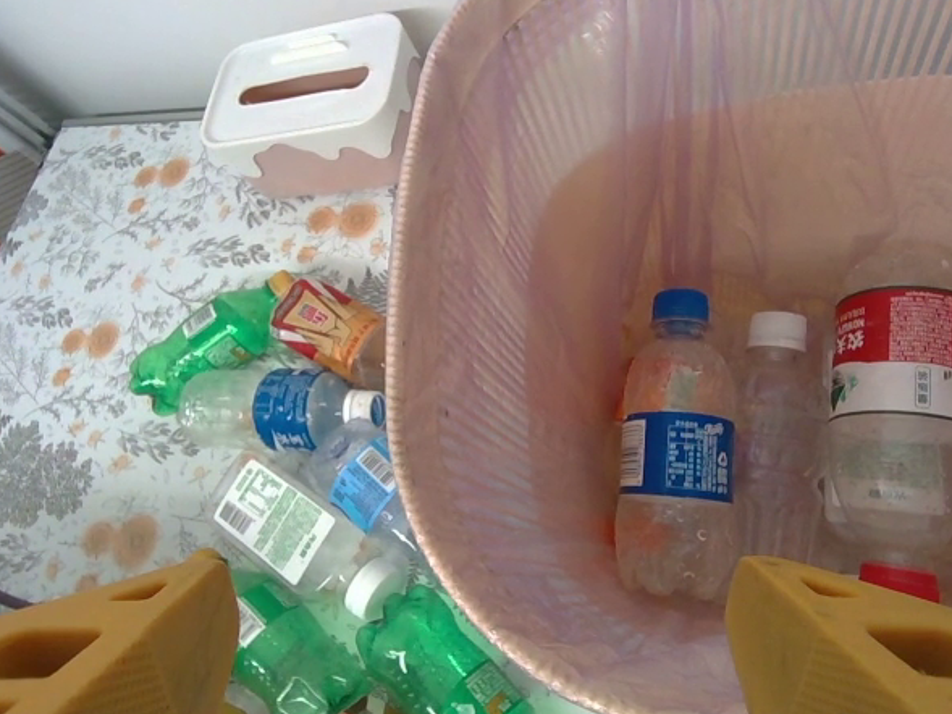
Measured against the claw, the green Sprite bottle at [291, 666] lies left.
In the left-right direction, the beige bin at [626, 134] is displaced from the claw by sixty-four millimetres to the right.
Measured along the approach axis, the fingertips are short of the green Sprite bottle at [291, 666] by two hundred four millimetres.
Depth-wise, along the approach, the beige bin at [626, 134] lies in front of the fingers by two hundred twenty-two millimetres.
